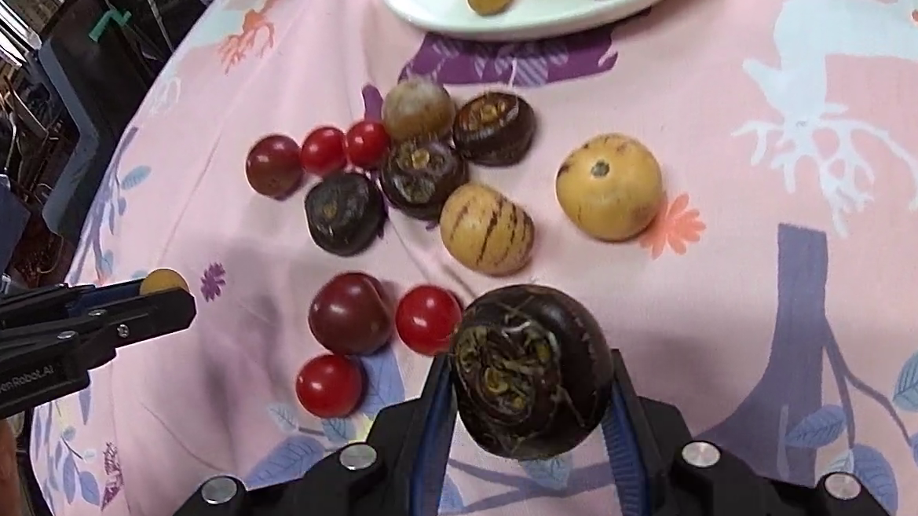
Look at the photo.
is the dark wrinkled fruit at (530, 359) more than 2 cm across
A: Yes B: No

A

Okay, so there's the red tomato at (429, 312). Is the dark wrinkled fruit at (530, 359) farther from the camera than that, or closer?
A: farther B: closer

B

